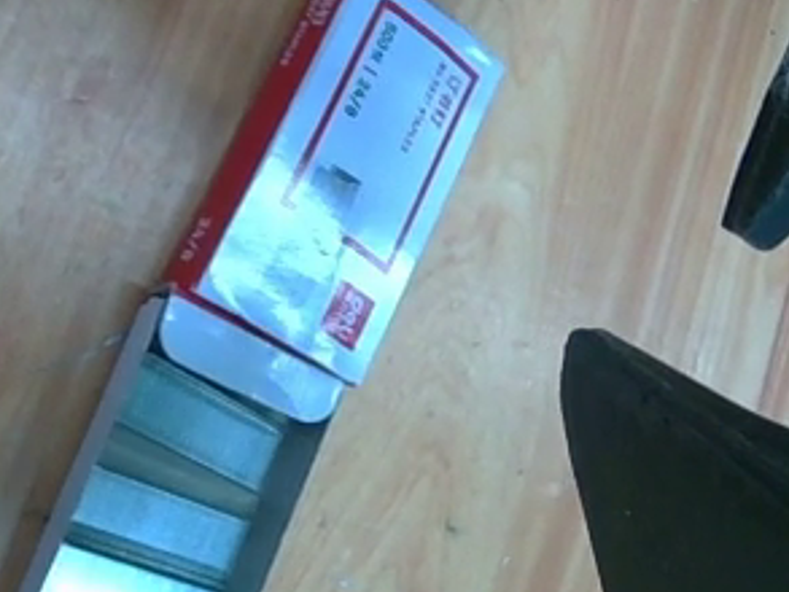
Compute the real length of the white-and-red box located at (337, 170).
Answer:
6.7 centimetres
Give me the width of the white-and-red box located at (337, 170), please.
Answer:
3.9 centimetres
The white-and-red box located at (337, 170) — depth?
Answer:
18.3 centimetres
